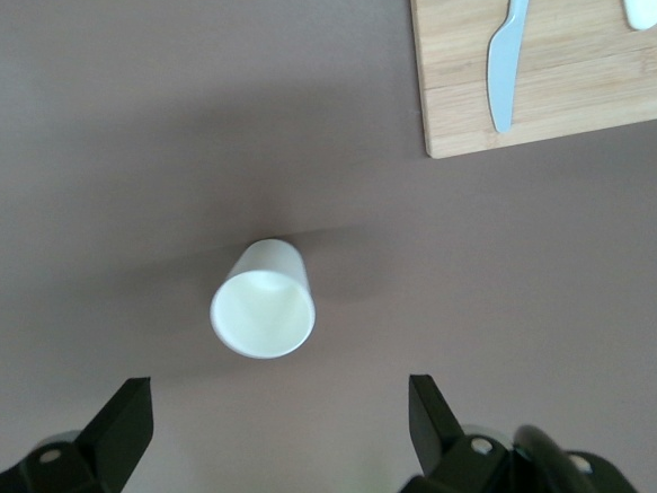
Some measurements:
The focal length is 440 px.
Based on the hand-eye camera, up or down to aim at the wooden cutting board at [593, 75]?

up

Would moving the gripper 0.06 m in its pointing direction leave it still before the cup? Answer yes or no.

yes

Measure the sideways offset of the wooden cutting board from the jaws. (in m)

right: 0.228

